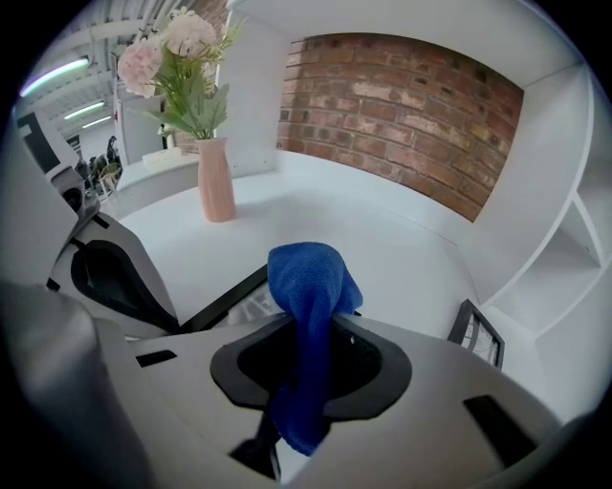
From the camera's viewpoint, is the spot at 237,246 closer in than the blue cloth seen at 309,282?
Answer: No.
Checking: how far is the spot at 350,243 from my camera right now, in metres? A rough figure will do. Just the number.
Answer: 0.24
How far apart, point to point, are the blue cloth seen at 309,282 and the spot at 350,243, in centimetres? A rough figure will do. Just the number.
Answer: 15
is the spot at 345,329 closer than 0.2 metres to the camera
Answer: Yes.
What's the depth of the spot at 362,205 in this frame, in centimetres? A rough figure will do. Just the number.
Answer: 38
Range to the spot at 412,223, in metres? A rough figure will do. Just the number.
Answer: 0.36
